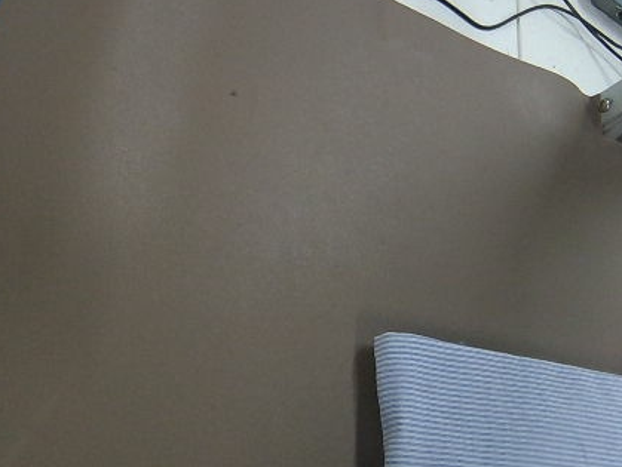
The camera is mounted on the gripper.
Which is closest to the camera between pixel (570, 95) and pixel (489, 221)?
Pixel (489, 221) is closer to the camera.
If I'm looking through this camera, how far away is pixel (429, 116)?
40.1 centimeters.
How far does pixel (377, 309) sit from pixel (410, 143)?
roughly 10.4 centimeters
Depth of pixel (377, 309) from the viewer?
33.1 centimeters.
